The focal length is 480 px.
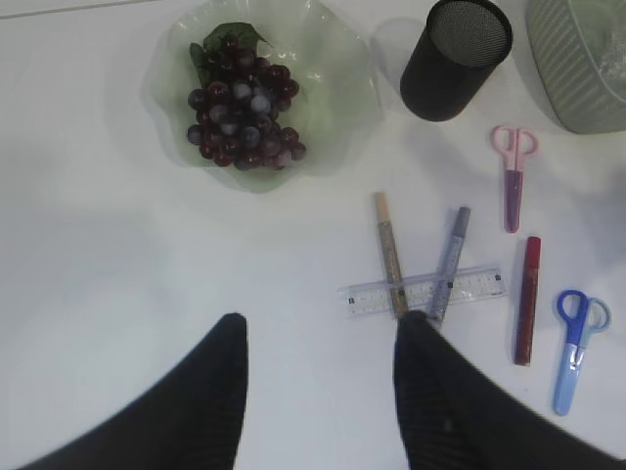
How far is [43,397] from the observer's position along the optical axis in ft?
1.390

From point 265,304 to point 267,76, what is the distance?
0.221 metres

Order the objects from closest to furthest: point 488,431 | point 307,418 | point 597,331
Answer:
point 488,431 → point 307,418 → point 597,331

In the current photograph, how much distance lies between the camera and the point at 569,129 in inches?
21.41

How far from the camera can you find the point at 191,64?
477 mm

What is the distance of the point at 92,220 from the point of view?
0.470 metres

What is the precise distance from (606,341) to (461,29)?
13.31 inches

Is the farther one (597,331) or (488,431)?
(597,331)

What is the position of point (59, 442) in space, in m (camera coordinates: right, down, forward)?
(-0.218, 0.191, 0.415)

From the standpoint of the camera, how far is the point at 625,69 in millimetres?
533

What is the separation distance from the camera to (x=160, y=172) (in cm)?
49.0

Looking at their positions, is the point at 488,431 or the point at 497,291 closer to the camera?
the point at 488,431

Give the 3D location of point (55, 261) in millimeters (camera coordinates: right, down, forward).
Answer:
(-243, 40, 456)

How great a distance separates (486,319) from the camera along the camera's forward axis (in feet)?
1.560

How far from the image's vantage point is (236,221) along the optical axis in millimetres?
482

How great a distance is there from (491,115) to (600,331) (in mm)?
251

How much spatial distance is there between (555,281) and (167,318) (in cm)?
38.5

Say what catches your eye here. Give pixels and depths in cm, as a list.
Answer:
- pen holder (455, 59): 46.6 cm
- pale green basket (577, 69): 48.6 cm
- ruler (469, 286): 48.0 cm
